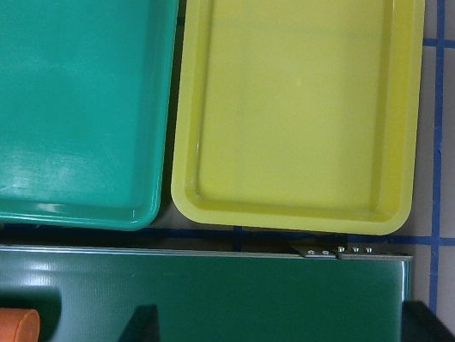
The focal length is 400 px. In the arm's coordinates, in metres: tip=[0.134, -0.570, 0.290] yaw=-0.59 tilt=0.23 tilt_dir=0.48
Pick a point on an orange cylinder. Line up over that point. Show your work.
Orange cylinder: pixel (3, 332)
Spot straight below the gripper: (231, 241)
Gap right in the image ≈ -0.198 m
Gap up in the image ≈ -0.063 m
Image right, in the arm's axes = (cos(yaw), sin(yaw)) = (cos(-0.59), sin(-0.59)) = (0.831, -0.556)
Image up, in the arm's axes = (-sin(yaw), cos(yaw)) = (0.556, 0.831)
Move = gap right · image right + gap up · image up = -0.198 · (0.831, -0.556) + (-0.063) · (0.556, 0.831) = (-0.200, 0.058) m
Target = tip + move = (0.134, -0.570) + (-0.200, 0.058) = (-0.066, -0.512) m
Distance to move = √((-0.200)² + 0.058²) = 0.208 m
Lined up to begin with (within 0.02 m)? 0.208 ≥ 0.02, so no
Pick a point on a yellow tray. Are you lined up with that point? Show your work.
Yellow tray: pixel (300, 96)
Spot straight below the gripper: (231, 241)
Gap right in the image ≈ 0.081 m
Gap up in the image ≈ 0.163 m
Image right, in the arm's axes = (cos(yaw), sin(yaw)) = (cos(-0.59), sin(-0.59)) = (0.831, -0.556)
Image up, in the arm's axes = (-sin(yaw), cos(yaw)) = (0.556, 0.831)
Move = gap right · image right + gap up · image up = 0.081 · (0.831, -0.556) + 0.163 · (0.556, 0.831) = (0.158, 0.090) m
Target = tip + move = (0.134, -0.570) + (0.158, 0.090) = (0.292, -0.480) m
Distance to move = √(0.158² + 0.090²) = 0.182 m
Lined up (within 0.02 m)? 0.182 ≥ 0.02, so no
